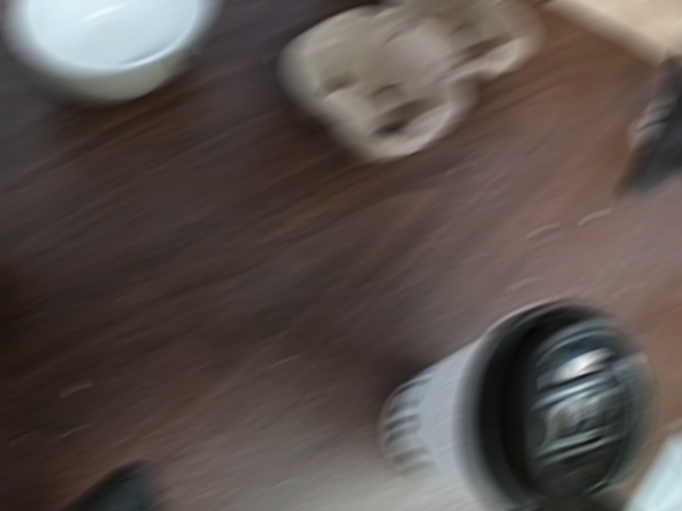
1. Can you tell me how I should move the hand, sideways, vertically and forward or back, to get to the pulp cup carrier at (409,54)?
Move 1.6 inches to the right, 2.5 inches up and 11.2 inches forward.
